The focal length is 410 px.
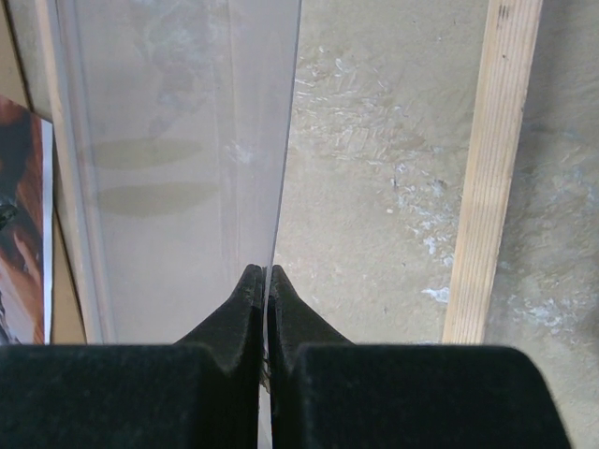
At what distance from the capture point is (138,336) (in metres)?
0.370

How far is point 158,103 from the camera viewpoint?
0.290 meters

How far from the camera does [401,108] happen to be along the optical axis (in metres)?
0.215

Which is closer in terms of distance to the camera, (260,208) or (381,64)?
(381,64)

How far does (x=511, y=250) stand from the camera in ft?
0.680

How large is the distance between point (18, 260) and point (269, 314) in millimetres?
468

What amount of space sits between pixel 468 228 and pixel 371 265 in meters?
0.058

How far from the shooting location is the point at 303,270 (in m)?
0.267

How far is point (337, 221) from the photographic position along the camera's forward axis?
0.811 ft

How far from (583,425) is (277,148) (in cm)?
22.0

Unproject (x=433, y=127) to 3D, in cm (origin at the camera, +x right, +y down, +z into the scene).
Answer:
(6.7, -4.9, 21.0)

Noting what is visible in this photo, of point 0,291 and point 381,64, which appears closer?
point 381,64

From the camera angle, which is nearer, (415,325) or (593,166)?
(593,166)

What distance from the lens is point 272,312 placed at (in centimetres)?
9.8

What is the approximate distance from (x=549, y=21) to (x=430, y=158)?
7.3 cm

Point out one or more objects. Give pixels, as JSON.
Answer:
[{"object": "thin clear pane", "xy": [183, 140]}]

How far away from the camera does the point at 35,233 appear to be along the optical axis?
0.410m

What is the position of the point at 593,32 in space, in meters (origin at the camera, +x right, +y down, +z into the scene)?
(0.118, -0.078, 0.173)
